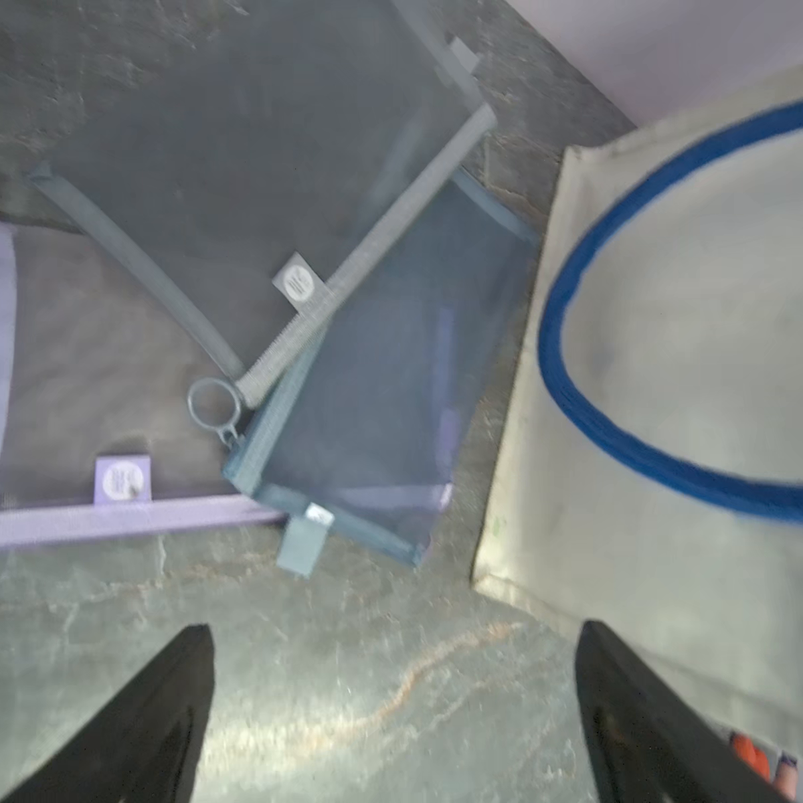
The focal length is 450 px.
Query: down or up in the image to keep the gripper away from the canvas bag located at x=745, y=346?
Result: Down
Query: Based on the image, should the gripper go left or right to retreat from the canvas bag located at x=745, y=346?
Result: Left
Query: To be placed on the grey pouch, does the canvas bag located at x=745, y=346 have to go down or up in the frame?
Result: Up
